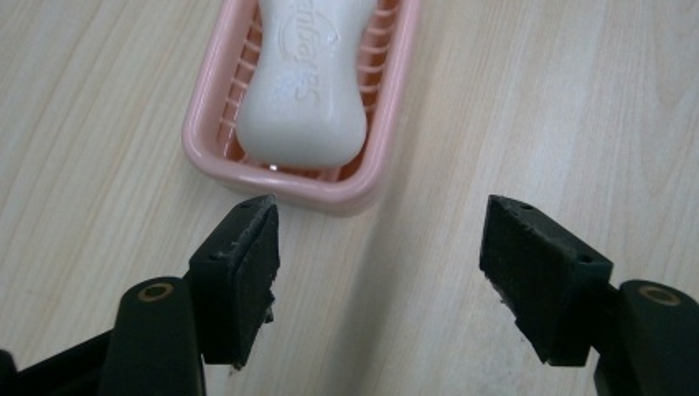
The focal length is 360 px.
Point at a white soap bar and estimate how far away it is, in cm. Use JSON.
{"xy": [302, 117], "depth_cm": 13.0}
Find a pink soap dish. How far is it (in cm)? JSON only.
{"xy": [338, 190], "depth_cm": 13.9}
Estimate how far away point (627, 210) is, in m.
0.16
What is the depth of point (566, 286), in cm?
6.9
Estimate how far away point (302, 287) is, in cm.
16.5
